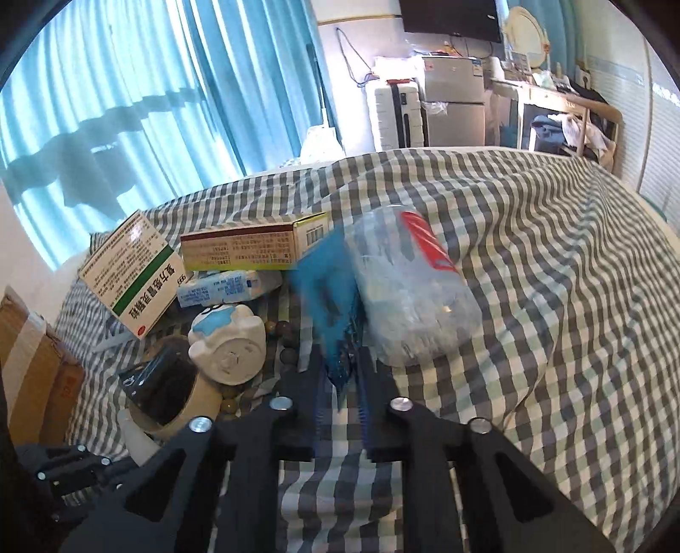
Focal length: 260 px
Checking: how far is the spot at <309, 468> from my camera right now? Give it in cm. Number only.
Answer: 12.4
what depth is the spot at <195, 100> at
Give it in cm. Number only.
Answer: 132.3
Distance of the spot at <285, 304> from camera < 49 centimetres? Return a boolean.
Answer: True
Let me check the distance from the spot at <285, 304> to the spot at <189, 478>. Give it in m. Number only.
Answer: 0.158
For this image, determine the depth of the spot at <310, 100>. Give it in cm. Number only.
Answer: 154.0
